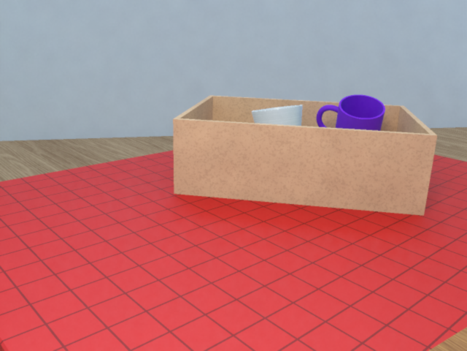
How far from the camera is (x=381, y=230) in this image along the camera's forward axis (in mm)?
624

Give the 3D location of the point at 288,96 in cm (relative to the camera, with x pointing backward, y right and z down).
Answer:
(-391.4, 46.6, -66.4)

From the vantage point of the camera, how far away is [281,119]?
2.415 feet

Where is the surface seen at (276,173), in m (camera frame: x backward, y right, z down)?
(-0.698, 0.066, -0.003)

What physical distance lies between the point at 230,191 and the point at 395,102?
3.825m

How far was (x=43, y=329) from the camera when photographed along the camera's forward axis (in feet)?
1.328

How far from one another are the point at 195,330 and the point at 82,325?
10.1 centimetres

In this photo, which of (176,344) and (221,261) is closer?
(176,344)

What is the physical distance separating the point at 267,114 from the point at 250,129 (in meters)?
0.067

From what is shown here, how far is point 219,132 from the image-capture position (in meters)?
0.694

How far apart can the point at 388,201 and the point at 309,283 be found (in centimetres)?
25.4

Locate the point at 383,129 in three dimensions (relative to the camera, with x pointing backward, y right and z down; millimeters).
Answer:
(-898, 291, -90)

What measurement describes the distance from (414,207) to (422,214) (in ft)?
0.052

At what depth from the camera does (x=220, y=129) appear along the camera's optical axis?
692mm

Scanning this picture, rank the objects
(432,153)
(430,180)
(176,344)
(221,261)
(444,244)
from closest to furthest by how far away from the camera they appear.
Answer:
(176,344)
(221,261)
(444,244)
(432,153)
(430,180)

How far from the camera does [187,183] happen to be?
28.62 inches

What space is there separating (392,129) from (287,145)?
1.038 feet

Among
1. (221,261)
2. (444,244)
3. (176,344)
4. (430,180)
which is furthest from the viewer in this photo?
(430,180)

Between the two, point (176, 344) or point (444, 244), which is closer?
point (176, 344)

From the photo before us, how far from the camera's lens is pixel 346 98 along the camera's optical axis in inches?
31.68

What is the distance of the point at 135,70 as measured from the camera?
3539mm

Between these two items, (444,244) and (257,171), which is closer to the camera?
(444,244)

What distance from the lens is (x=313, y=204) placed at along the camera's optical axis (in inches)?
27.67
